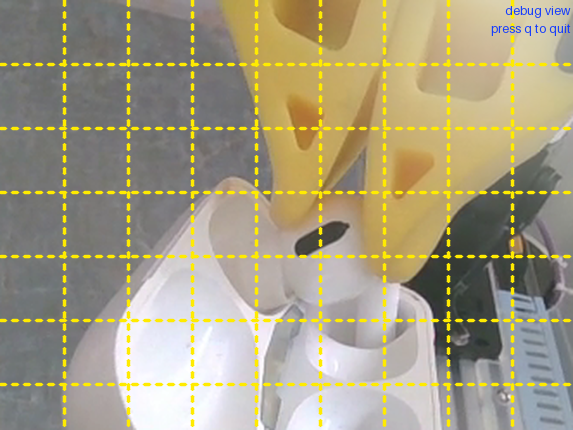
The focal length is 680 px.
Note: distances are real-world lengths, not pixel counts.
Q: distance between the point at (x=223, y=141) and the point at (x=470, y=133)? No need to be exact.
Roughly 20 inches.

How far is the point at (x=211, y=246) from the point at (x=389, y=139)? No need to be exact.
Roughly 1 inch.

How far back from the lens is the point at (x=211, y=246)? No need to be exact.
Roughly 3 inches.

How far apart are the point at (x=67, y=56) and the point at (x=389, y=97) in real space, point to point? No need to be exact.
Roughly 23 inches.

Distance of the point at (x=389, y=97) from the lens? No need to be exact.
Roughly 3 inches.

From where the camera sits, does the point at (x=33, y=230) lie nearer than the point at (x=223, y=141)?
Yes.

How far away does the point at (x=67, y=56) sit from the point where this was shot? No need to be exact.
Roughly 24 inches.

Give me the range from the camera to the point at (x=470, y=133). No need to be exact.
Roughly 3 inches.

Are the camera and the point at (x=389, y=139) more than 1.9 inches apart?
Yes.

